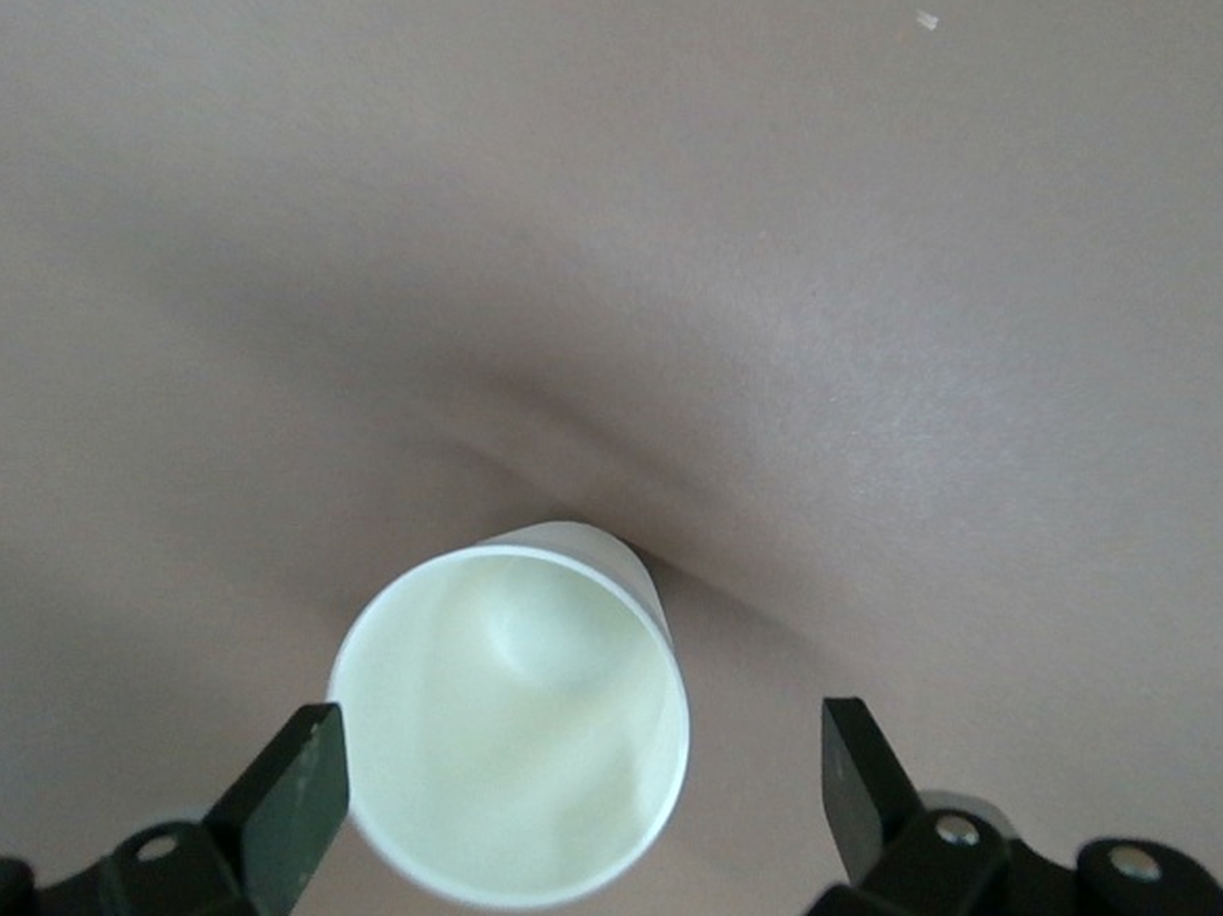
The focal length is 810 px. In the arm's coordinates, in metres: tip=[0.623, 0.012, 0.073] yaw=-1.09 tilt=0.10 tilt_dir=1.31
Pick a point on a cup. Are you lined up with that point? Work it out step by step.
Cup: pixel (518, 739)
Spot straight below the gripper: (616, 611)
Error right in the image ~ -0.023 m
Error up in the image ~ -0.025 m
Image right, in the arm's axes = (cos(yaw), sin(yaw)) = (cos(-1.09), sin(-1.09)) = (0.462, -0.887)
Image up, in the arm's axes = (-sin(yaw), cos(yaw)) = (0.887, 0.462)
Move = error right * image right + error up * image up = -0.023 * (0.462, -0.887) + (-0.025) * (0.887, 0.462) = (-0.033, 0.009) m
New position = tip + move = (0.623, 0.012) + (-0.033, 0.009) = (0.590, 0.021) m
Length of the move = sqrt((-0.033)**2 + 0.009**2) = 0.034 m
Lined up (within 0.02 m)? 0.034 >= 0.02, so no
